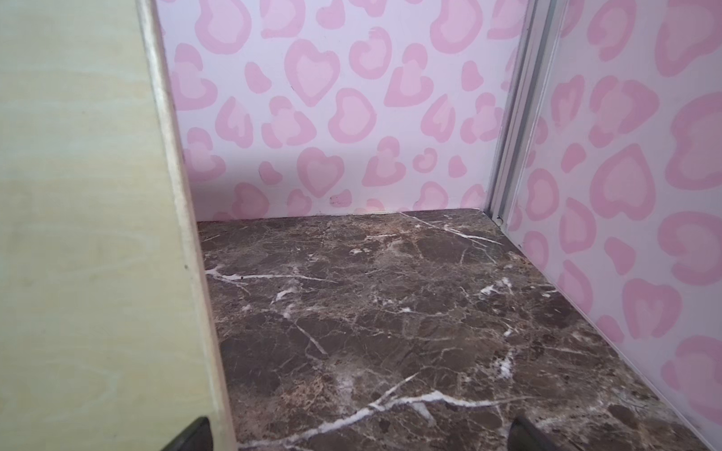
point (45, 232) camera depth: 8.8 cm
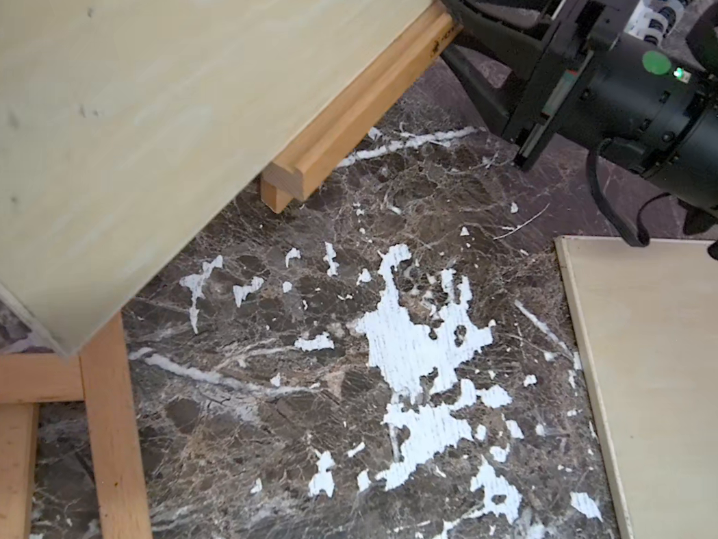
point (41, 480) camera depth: 18.8 cm
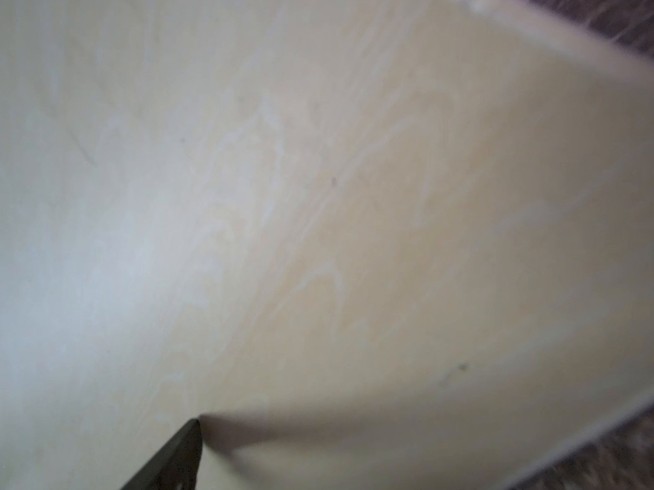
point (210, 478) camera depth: 10.5 cm
